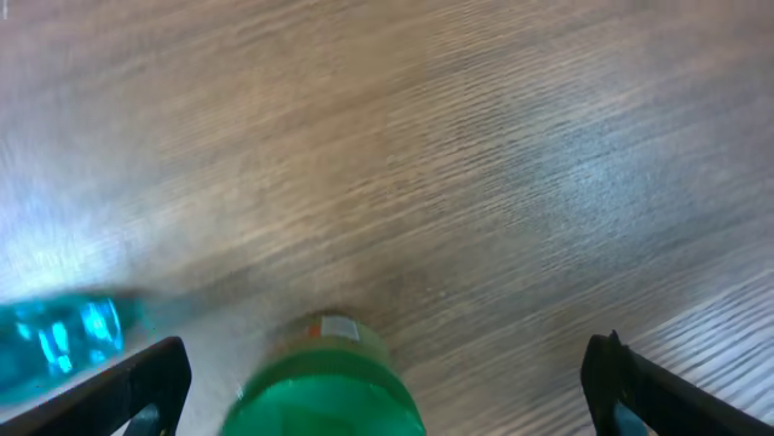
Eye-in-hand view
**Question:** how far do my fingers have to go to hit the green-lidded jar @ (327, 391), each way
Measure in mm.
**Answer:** left by 16 millimetres, down by 18 millimetres, forward by 5 millimetres

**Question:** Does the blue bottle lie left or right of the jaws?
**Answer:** left

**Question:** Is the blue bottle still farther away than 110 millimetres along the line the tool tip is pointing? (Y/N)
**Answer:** N

